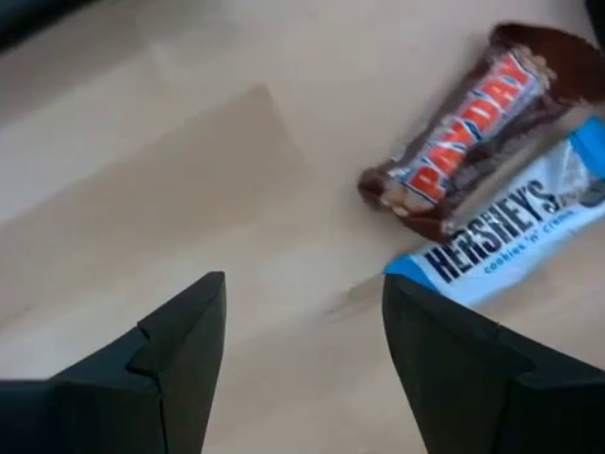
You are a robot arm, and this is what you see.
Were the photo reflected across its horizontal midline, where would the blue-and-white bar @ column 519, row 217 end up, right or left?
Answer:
right
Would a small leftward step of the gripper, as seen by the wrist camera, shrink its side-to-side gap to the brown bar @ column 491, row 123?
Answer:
no
